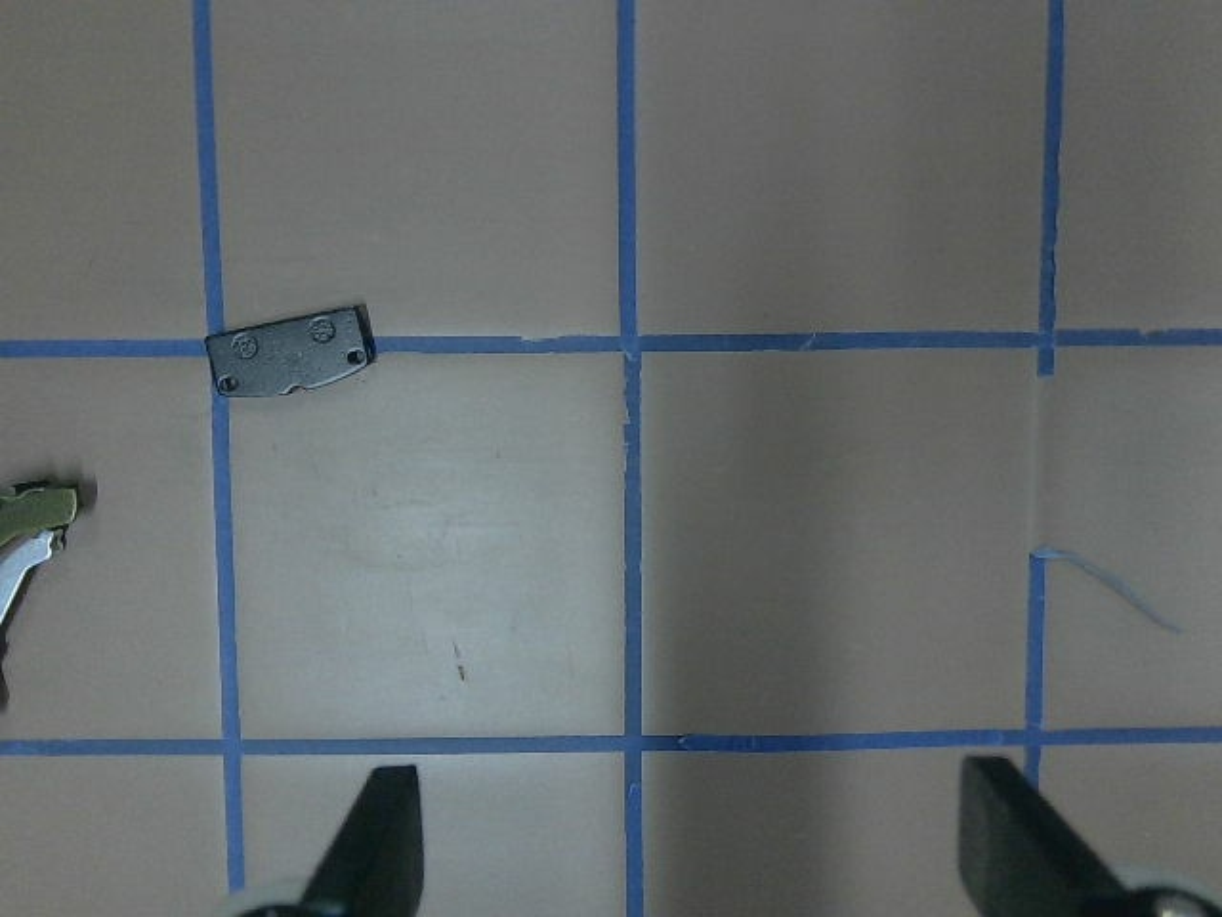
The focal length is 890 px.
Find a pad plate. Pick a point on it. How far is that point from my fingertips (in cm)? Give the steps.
Where the fingertips would meet: pixel (684, 779), depth: about 16.0 cm
Pad plate: pixel (291, 354), depth: about 50.5 cm
Ahead = object depth - fingertip depth = 50.5 - 16.0 = 34.5 cm
Right of the fingertips: about -19.8 cm
Down from the fingertips: about -11.9 cm
Total distance = sqrt(ahead^2 + right^2 + down^2) = sqrt(34.5^2 + (-19.8)^2 + (-11.9)^2) = 41.5 cm
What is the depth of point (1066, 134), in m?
0.507
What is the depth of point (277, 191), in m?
0.506
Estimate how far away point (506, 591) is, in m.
0.526
